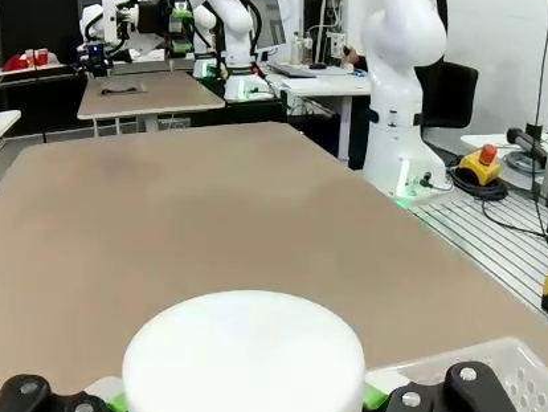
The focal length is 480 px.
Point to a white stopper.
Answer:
[245, 388]

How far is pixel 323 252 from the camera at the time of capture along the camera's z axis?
522 millimetres

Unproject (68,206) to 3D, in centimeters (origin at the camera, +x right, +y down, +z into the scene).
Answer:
(-29.2, 0.0, 63.7)

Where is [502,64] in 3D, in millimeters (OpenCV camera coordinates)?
(1626, -995, 3031)

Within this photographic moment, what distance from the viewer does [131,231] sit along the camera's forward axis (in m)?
0.568

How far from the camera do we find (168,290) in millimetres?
447

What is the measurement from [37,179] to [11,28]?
3987 mm

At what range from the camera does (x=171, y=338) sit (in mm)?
115

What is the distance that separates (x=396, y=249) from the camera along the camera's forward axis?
530 millimetres

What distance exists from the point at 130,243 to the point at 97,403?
1.499 ft

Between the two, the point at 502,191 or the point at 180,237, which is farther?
the point at 502,191

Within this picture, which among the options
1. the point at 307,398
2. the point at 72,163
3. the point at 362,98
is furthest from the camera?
the point at 362,98

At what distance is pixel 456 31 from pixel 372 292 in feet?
11.710

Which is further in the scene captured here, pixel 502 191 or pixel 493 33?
pixel 493 33

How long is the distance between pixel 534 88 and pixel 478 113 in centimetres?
58.0

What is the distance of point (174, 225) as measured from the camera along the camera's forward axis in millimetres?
585

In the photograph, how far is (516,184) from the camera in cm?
106.4

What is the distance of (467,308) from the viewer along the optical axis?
0.423 meters
